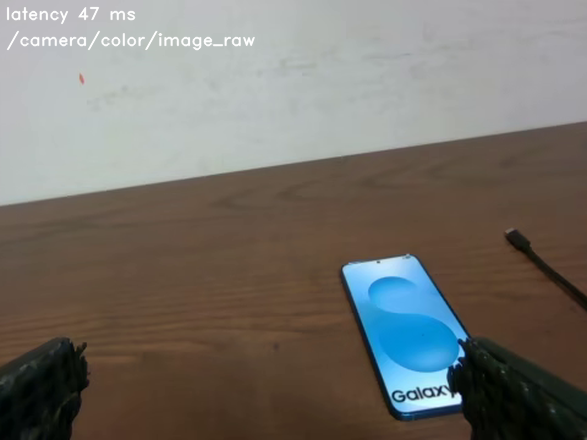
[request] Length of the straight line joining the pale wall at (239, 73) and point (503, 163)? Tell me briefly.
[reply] Around 0.390 meters, point to point.
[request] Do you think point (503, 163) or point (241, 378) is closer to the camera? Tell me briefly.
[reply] Point (241, 378), by the look of it.
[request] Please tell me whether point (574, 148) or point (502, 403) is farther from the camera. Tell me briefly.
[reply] Point (574, 148) sits farther back.
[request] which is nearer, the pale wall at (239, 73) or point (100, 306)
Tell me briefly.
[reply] Point (100, 306).
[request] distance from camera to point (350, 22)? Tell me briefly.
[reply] Close to 0.551 meters.
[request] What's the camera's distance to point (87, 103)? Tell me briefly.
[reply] Its depth is about 0.549 meters.
